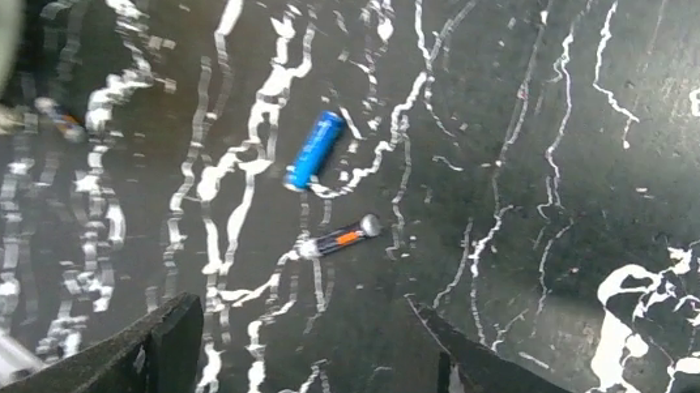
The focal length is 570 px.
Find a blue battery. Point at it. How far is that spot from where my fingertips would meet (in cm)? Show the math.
Where the fingertips would meet: at (293, 308), depth ≈ 14.9 cm
Blue battery: at (328, 127), depth ≈ 27.1 cm
Ahead = object depth − fingertip depth = 27.1 − 14.9 = 12.2 cm
Right of the fingertips ≈ 1.0 cm
Down from the fingertips ≈ -7.2 cm
Distance = √(ahead² + right² + down²) = √(12.2² + 1.0² + (-7.2)²) = 14.2 cm
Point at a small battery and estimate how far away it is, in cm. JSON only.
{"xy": [312, 248], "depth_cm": 28.9}
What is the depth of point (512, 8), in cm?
22.7
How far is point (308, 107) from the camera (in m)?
0.283
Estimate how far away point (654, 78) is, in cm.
20.3
